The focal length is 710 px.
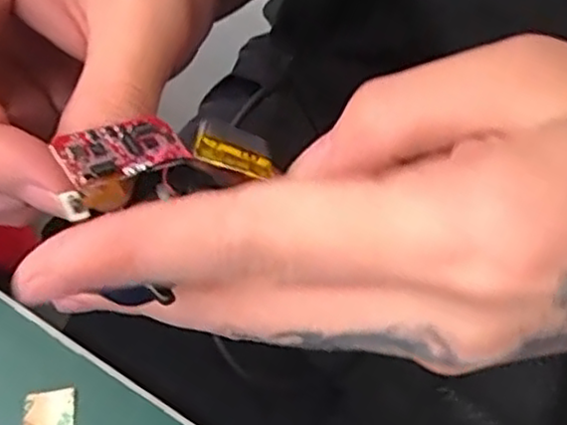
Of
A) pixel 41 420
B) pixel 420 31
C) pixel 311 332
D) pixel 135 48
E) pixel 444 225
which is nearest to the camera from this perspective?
pixel 444 225

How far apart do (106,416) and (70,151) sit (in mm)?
101

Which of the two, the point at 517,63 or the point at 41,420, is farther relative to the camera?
the point at 41,420

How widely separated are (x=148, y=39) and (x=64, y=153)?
0.042 m

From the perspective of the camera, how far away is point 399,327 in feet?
0.460

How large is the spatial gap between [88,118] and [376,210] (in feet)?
0.264

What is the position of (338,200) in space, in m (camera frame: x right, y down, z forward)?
(0.010, -0.002, 0.124)

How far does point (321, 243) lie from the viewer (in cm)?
12.4

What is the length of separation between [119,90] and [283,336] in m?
0.072

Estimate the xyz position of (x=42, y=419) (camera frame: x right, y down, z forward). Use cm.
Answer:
(-7.4, 6.3, 22.0)

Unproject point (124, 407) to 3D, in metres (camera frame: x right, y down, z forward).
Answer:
(-0.049, 0.060, 0.221)

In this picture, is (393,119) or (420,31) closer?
(393,119)

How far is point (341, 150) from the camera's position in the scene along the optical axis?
0.543 feet

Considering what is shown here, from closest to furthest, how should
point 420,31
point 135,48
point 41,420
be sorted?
point 135,48
point 41,420
point 420,31

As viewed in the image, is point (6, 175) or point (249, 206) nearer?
point (249, 206)

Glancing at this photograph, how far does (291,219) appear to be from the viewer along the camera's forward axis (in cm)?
12.4

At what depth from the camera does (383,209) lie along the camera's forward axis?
123mm

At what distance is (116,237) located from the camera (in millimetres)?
129

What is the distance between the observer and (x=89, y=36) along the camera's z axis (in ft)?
0.609

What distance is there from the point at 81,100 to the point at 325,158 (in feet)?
0.199

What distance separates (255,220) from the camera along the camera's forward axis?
12.4 centimetres

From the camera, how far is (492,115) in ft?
0.486

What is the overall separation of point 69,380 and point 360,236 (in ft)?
0.459
